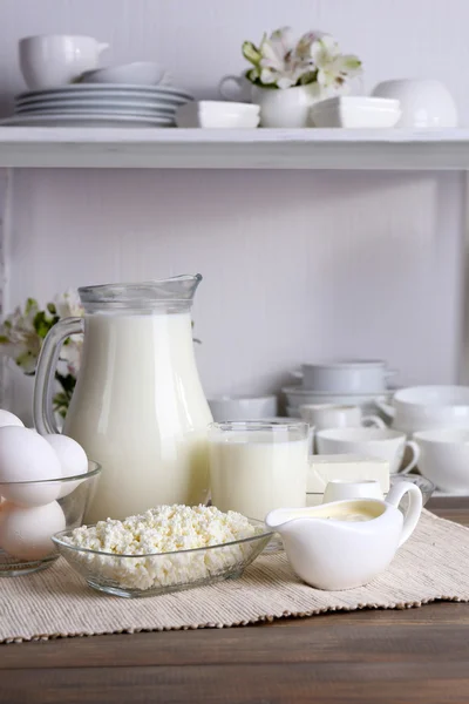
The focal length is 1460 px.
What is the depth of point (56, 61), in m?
1.813
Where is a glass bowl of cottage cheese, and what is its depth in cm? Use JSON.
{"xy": [163, 549], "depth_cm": 117.1}
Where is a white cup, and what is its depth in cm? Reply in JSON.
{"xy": [368, 445], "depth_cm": 161.5}
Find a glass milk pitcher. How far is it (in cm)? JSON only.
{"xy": [133, 394], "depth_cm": 132.6}
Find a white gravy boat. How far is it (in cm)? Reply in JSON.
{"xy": [346, 537], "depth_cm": 117.7}
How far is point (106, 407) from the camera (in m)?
1.329
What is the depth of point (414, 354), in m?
2.107
